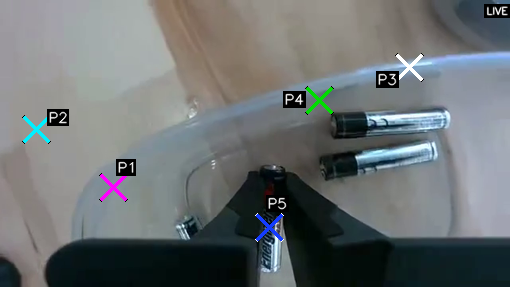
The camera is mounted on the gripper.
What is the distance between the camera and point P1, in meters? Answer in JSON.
{"result_m": 0.116}

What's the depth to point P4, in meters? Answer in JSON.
{"result_m": 0.105}

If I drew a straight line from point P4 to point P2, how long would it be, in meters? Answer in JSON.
{"result_m": 0.120}

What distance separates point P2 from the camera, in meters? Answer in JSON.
{"result_m": 0.109}

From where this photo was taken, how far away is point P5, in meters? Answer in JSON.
{"result_m": 0.108}

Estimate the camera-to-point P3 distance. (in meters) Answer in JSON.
{"result_m": 0.101}

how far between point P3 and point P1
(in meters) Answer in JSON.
{"result_m": 0.135}

